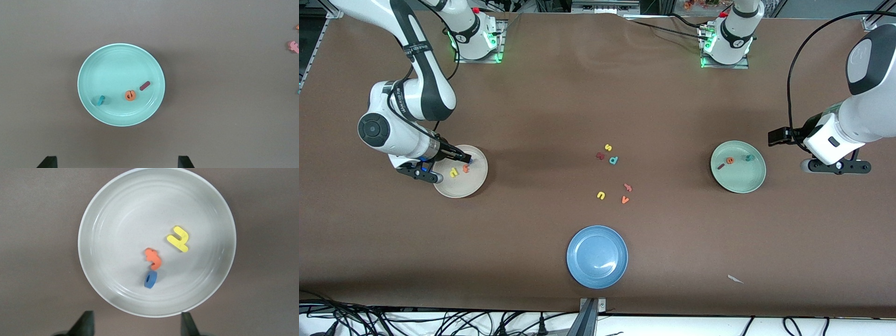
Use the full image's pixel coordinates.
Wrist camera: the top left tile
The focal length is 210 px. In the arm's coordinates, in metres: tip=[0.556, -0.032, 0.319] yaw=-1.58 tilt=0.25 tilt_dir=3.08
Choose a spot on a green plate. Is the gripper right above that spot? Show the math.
Green plate: pixel (114, 65)
Spot straight below the gripper: (128, 63)
Gap right in the image ≈ -0.032 m
Gap up in the image ≈ -0.003 m
Image right, in the arm's axes = (cos(yaw), sin(yaw)) = (cos(-1.58), sin(-1.58)) = (-0.009, -1.000)
Image up, in the arm's axes = (-sin(yaw), cos(yaw)) = (1.000, -0.009)
Move = gap right * image right + gap up * image up = -0.032 * (-0.009, -1.000) + (-0.003) * (1.000, -0.009) = (-0.003, 0.032) m
New position = tip + move = (0.556, -0.032) + (-0.003, 0.032) = (0.553, 0.000) m
Distance to move = sqrt((-0.003)^2 + 0.032^2) = 0.032 m
Lined up (within 0.02 m)? 0.032 >= 0.02, so no
